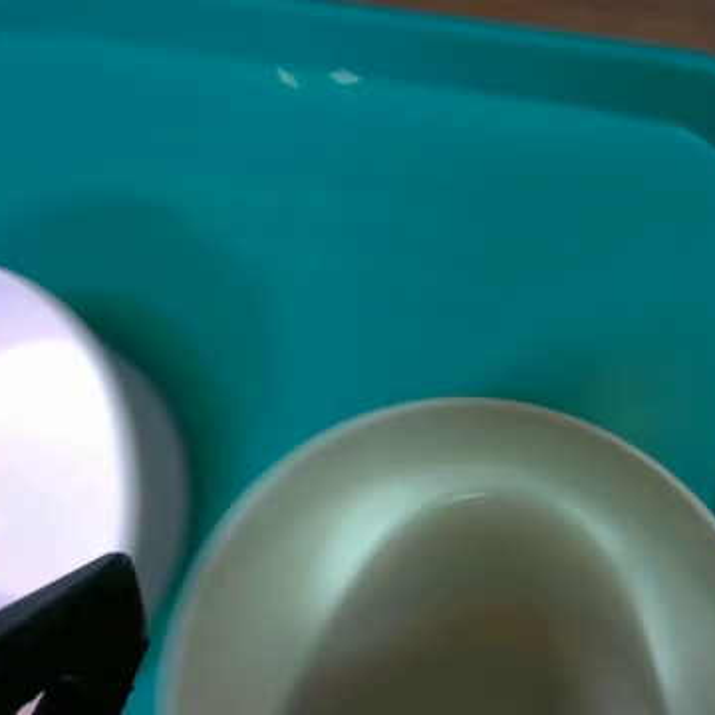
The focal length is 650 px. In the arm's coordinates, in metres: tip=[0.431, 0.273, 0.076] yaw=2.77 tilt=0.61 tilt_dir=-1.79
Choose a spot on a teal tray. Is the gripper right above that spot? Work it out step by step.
Teal tray: at (362, 207)
Going straight down, the gripper lands at: (480, 536)
Error right in the picture ≈ -0.035 m
Error up in the picture ≈ 0.095 m
Picture right, in the arm's axes = (cos(yaw), sin(yaw)) = (cos(2.77), sin(2.77)) = (-0.932, 0.363)
Picture up, in the arm's axes = (-sin(yaw), cos(yaw)) = (-0.363, -0.932)
Move = error right · picture right + error up · picture up = -0.035 · (-0.932, 0.363) + 0.095 · (-0.363, -0.932) = (-0.002, -0.101) m
Target = tip + move = (0.431, 0.273) + (-0.002, -0.101) = (0.429, 0.172) m
Length of the move = √((-0.002)² + (-0.101)²) = 0.101 m
Lined up (within 0.02 m)? 0.101 ≥ 0.02, so no
